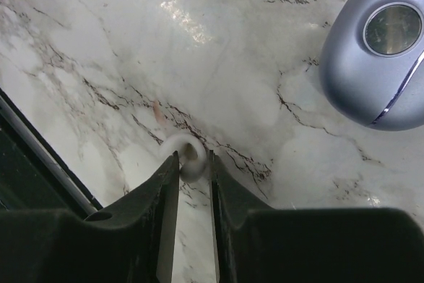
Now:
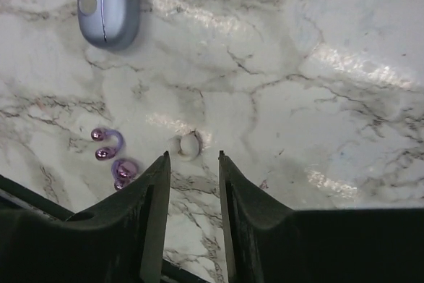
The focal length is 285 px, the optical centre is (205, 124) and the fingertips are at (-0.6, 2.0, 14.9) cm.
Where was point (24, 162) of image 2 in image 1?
[103, 169]
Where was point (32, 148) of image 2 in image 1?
[121, 159]
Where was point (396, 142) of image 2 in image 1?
out of view
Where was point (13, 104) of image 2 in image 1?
[115, 89]
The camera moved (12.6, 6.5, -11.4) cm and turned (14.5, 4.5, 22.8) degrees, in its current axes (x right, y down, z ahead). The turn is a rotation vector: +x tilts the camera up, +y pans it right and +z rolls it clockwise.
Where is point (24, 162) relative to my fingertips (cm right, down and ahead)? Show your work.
Same point in image 1: (103, 169)
Lens distortion: small
Without the rotation = (103, 169) rotated by (-14.5, -4.5, -22.8) degrees = (111, 296)
Disparity in y = 296 - 162 = 134 px
Pixels from centre = 296 - 124 = 172 px
Depth = (focal length * move down - pixels from centre * move ahead) / disparity = (285 * 6.5 - 172 * (-11.4)) / 134 = (1852.5 - (-1960.8)) / 134 = 3813.3 / 134 = 28.5 cm
Right of the camera: about -18.4 cm
Down from the camera: about 3.8 cm
From the fingertips = (right, down, depth) - fingertips = (-18.4, 3.8, 28.5) - (-0.6, 2.0, 14.9) = (-17.8, 1.8, 13.6) cm
Between the fingers? no
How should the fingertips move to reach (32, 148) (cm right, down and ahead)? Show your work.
Same point in image 1: (121, 159)
Lens distortion: small
Without the rotation = (121, 159) rotated by (-14.5, -4.5, -22.8) degrees = (126, 275)
Disparity in y = 275 - 148 = 127 px
Pixels from centre = 275 - 124 = 151 px
Depth = (focal length * move down - pixels from centre * move ahead) / disparity = (285 * 6.5 - 151 * (-11.4)) / 127 = (1852.5 - (-1721.4)) / 127 = 3573.9 / 127 = 28.1 cm
Right of the camera: about -17.3 cm
Down from the camera: about 2.3 cm
From the fingertips = (right, down, depth) - fingertips = (-17.3, 2.3, 28.1) - (-0.6, 2.0, 14.9) = (-16.7, 0.3, 13.2) cm
Between the fingers? no
